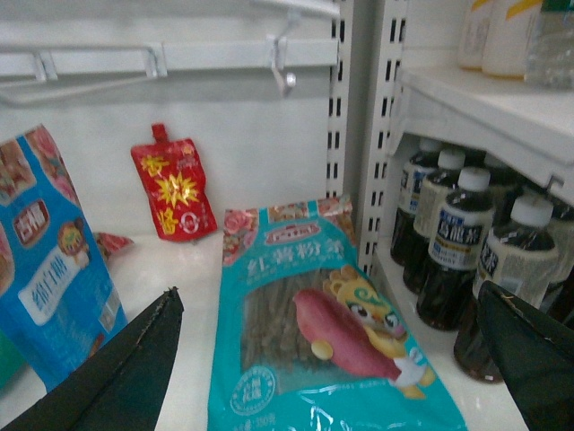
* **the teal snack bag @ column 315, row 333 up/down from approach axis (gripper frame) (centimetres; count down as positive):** 19
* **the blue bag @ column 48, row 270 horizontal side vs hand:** left
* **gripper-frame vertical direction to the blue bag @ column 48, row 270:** down
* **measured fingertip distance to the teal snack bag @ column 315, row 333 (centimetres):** 25
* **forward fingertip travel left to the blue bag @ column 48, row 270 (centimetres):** 15
